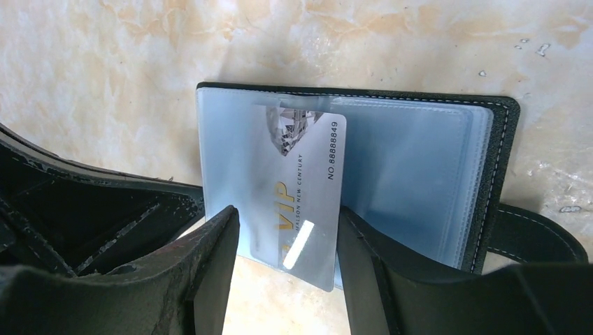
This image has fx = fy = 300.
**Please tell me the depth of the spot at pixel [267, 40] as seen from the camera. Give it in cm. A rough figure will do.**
16 centimetres

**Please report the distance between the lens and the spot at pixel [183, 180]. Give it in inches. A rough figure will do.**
8 inches

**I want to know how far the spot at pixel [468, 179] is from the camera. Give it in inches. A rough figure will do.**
5 inches

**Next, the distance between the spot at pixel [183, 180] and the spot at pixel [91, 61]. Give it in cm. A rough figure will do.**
13 centimetres

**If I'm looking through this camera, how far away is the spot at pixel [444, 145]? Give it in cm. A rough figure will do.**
12 centimetres

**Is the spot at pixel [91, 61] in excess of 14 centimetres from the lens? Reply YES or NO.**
YES

